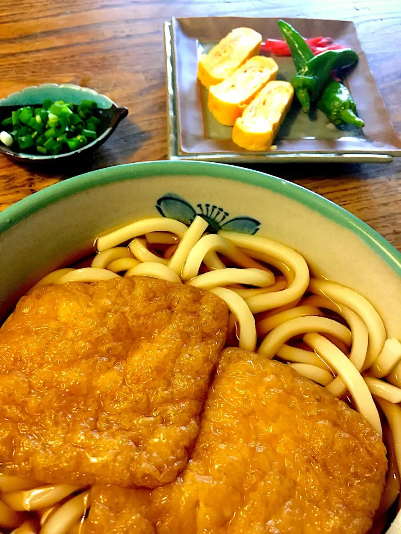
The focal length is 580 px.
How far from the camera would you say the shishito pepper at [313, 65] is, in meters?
It's 0.40 m away.
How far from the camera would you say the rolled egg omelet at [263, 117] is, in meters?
It's 0.37 m away.
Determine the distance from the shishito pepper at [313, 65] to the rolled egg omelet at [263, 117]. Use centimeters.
approx 6 cm
